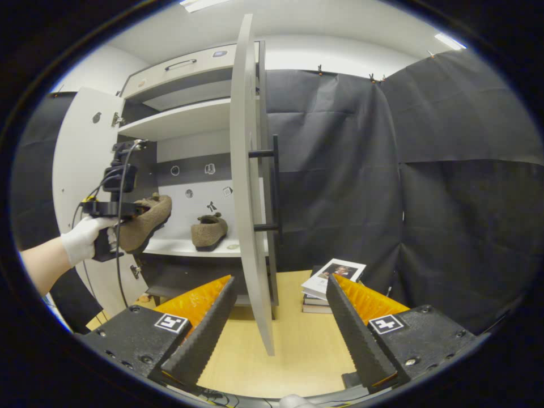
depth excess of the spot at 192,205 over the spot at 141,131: 27.6 centimeters.
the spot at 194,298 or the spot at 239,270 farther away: The spot at 239,270.
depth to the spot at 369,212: 96.7 centimeters.
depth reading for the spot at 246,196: 17.9 centimeters.
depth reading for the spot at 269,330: 23.7 centimeters.
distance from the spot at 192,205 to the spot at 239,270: 36.7 centimeters.
